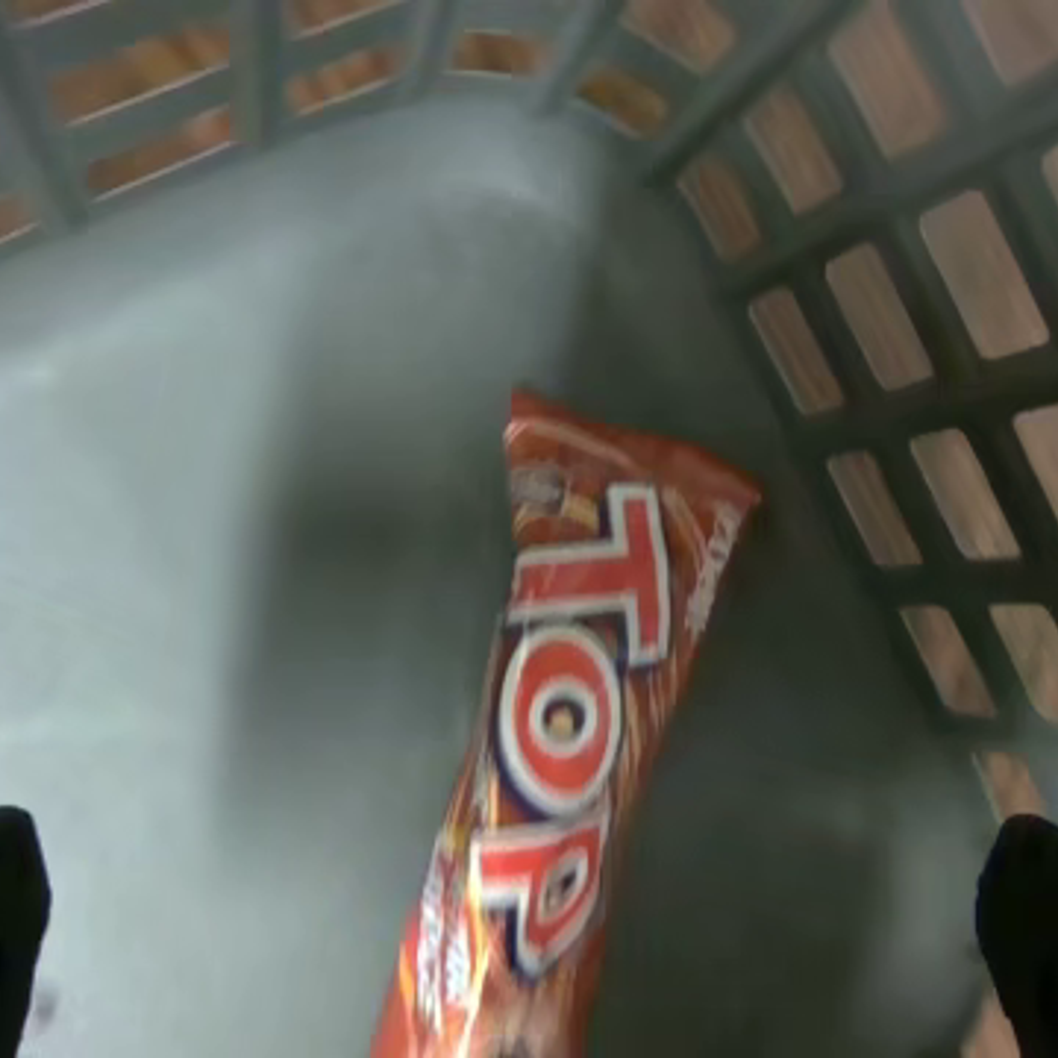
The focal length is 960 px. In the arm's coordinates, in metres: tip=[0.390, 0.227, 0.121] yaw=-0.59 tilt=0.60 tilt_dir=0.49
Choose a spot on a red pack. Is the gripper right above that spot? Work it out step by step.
Red pack: pixel (633, 504)
Where the gripper would land: (360, 732)
Offset right in the picture: about 0.050 m
Offset up in the picture: about 0.046 m
Picture right, in the arm's axes = (cos(yaw), sin(yaw)) = (cos(-0.59), sin(-0.59)) = (0.831, -0.556)
Picture up, in the arm's axes = (-sin(yaw), cos(yaw)) = (0.556, 0.831)
Move = offset right * picture right + offset up * picture up = 0.050 * (0.831, -0.556) + 0.046 * (0.556, 0.831) = (0.067, 0.010) m
Target = tip + move = (0.390, 0.227) + (0.067, 0.010) = (0.457, 0.237) m
Length of the move = sqrt(0.067^2 + 0.010^2) = 0.068 m
Lined up (within 0.02 m)? 0.068 >= 0.02, so no
